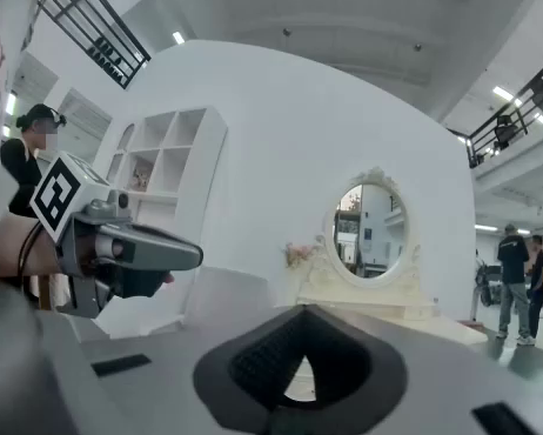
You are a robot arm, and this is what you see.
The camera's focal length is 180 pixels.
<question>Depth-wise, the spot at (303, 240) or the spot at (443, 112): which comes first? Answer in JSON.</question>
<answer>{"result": "spot at (303, 240)"}</answer>
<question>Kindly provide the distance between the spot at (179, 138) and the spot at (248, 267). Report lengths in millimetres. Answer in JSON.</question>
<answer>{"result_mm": 1032}</answer>
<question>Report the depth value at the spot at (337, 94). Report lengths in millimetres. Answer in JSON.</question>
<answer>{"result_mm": 1142}</answer>
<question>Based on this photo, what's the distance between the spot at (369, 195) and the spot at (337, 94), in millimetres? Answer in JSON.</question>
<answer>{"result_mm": 855}</answer>
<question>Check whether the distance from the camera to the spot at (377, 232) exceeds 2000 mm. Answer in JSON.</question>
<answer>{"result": false}</answer>
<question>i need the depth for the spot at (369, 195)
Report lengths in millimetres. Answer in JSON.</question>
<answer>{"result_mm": 958}</answer>
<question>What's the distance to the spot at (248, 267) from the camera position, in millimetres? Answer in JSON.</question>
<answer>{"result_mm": 1062}</answer>
